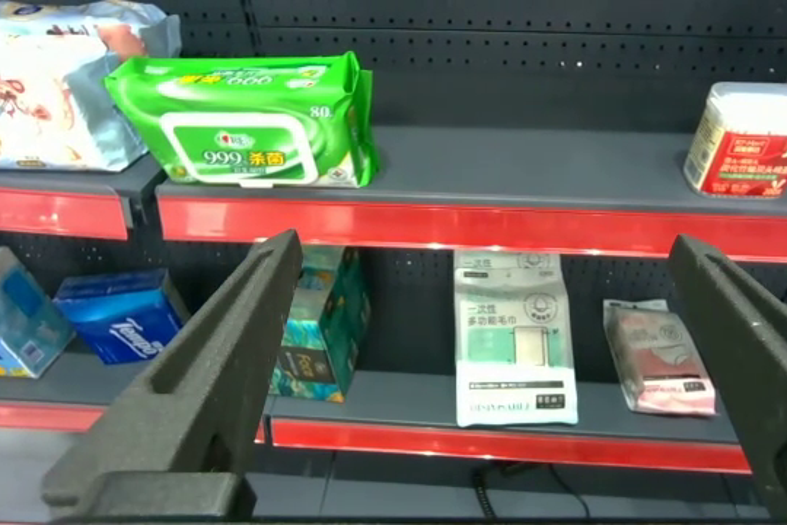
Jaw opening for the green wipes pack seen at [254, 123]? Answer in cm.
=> 10.4
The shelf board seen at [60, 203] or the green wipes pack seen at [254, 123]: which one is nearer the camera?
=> green wipes pack
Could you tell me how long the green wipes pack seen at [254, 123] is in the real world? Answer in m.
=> 0.186
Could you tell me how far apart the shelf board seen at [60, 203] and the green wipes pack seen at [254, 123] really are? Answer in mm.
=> 227
